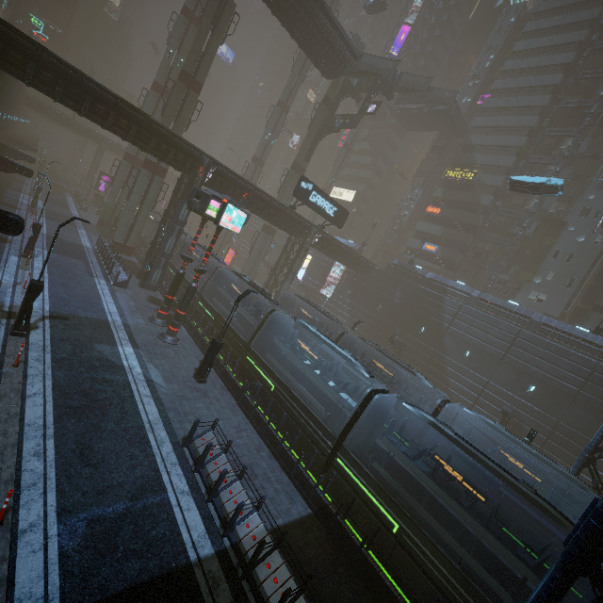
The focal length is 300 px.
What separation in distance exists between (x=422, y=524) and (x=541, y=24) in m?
67.2

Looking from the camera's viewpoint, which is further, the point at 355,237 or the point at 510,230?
the point at 355,237

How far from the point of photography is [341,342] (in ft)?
75.0

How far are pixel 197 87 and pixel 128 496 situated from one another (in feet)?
114

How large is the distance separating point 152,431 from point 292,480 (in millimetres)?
5940

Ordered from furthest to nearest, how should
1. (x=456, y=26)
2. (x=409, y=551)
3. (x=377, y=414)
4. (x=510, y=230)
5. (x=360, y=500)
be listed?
(x=456, y=26) > (x=510, y=230) > (x=377, y=414) > (x=360, y=500) > (x=409, y=551)

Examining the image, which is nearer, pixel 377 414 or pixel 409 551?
pixel 409 551

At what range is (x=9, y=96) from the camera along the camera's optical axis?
34125 millimetres

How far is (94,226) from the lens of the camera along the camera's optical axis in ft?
126

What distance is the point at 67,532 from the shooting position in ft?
23.9

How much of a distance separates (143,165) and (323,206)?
18.5m

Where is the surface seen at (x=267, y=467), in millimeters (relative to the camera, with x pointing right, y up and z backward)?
(-1436, -6946, -12594)

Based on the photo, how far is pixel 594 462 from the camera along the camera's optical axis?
16.0 meters

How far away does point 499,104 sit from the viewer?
45969 millimetres

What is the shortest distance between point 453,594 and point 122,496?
34.3 ft

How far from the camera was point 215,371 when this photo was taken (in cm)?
1811

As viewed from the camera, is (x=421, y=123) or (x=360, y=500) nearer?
(x=360, y=500)

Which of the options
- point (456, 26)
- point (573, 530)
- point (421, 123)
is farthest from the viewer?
point (456, 26)

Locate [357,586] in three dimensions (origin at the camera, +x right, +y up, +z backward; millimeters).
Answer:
(1777, -9032, -9555)

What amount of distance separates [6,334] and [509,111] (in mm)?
61917

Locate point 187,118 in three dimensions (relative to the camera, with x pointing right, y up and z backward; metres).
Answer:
(-11.56, 18.65, -30.69)

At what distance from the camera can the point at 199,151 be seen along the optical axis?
23.5m

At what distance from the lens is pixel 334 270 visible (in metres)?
47.4
